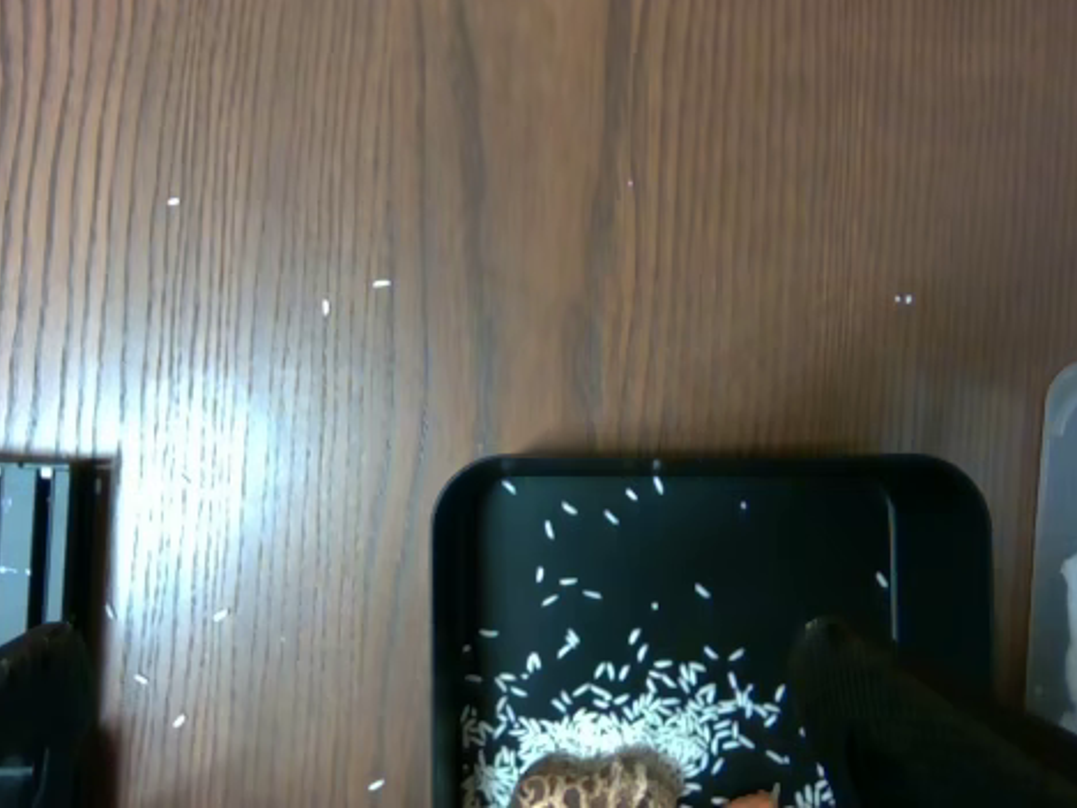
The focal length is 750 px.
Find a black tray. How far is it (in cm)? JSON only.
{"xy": [848, 539], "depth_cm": 28.5}
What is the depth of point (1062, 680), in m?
0.28
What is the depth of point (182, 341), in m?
0.30
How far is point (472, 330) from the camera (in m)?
0.30
